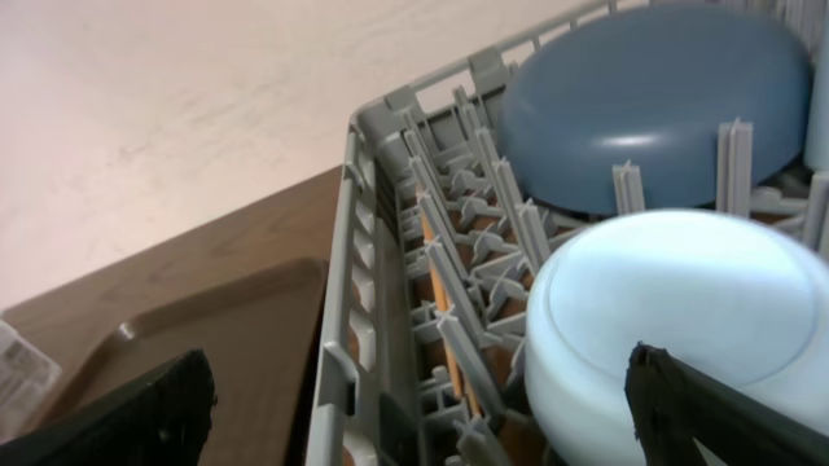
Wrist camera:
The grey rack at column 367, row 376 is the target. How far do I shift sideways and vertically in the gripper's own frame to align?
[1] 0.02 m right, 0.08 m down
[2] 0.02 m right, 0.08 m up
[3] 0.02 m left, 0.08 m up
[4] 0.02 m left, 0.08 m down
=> 4
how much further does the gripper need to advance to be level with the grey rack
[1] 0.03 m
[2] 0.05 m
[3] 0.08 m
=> 3
